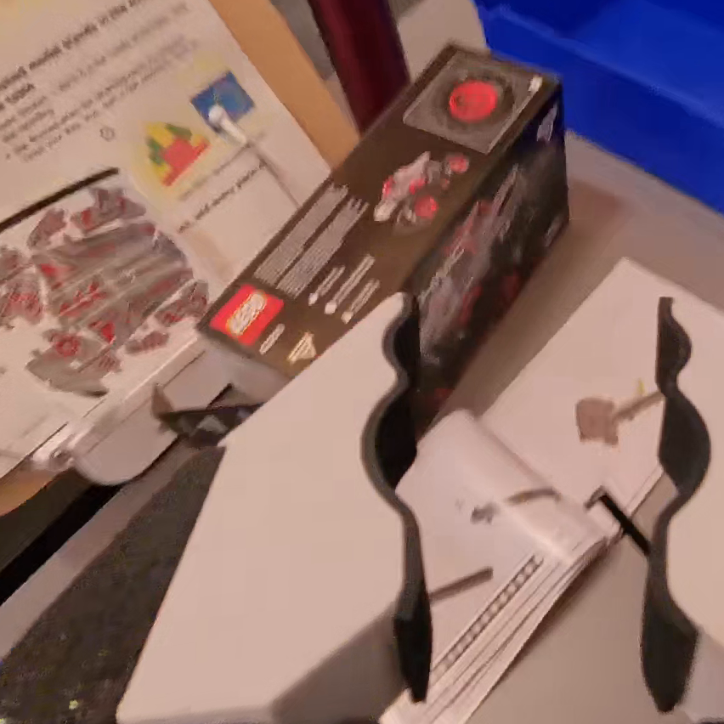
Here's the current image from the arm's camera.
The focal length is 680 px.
(1) Can you tell how much farther the camera is from the spot at <602, 130> than from the spot at <406, 667> in cm?
Solution: ~47.9 centimeters
(2) What distance separates the spot at <487, 230> from the camera in cm?
Solution: ~43.9 centimeters
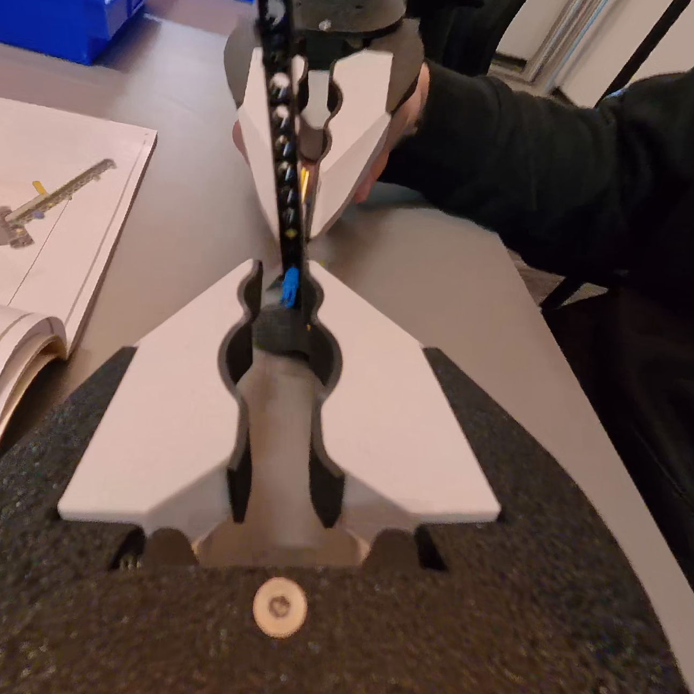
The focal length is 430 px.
(3) Can you tell how much farther the camera is from the spot at <663, 240> than from the spot at <315, 339> in cm?
Solution: ~22.3 centimeters
(4) What distance separates the spot at <60, 109> from the camera in cm?
Solution: ~26.3 centimeters
